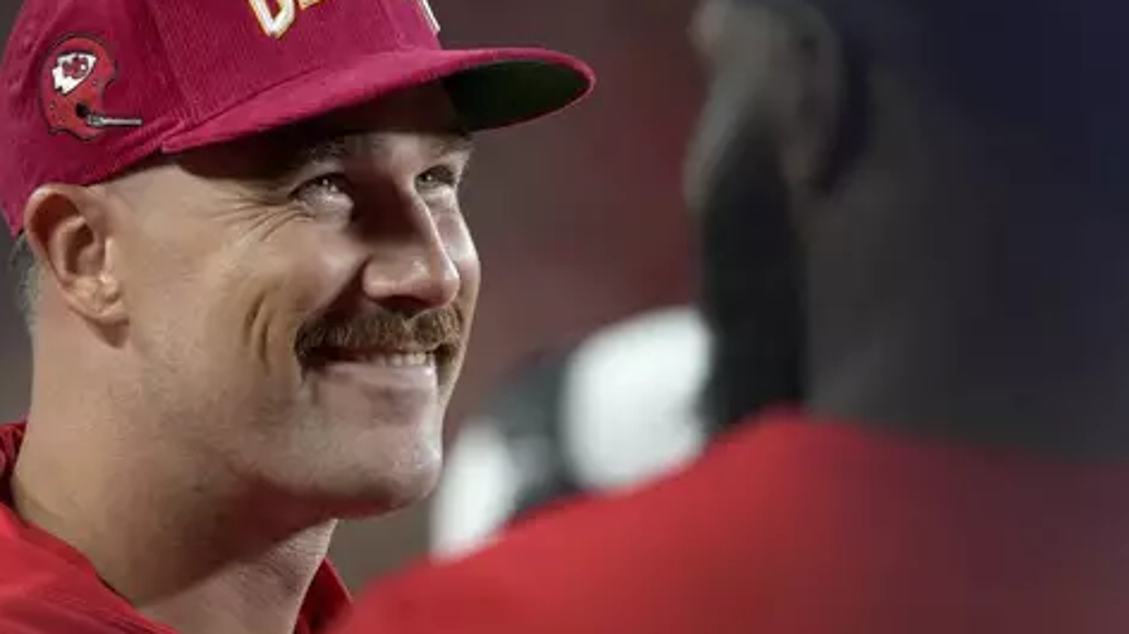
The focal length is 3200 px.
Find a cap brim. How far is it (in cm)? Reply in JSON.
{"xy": [388, 72], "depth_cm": 122.5}
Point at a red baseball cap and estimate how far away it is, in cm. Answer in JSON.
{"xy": [228, 37], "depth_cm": 124.9}
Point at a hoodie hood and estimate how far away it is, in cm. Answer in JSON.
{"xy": [41, 596], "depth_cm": 124.3}
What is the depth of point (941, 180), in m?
0.785
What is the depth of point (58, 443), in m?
1.298
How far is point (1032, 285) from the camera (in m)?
0.783
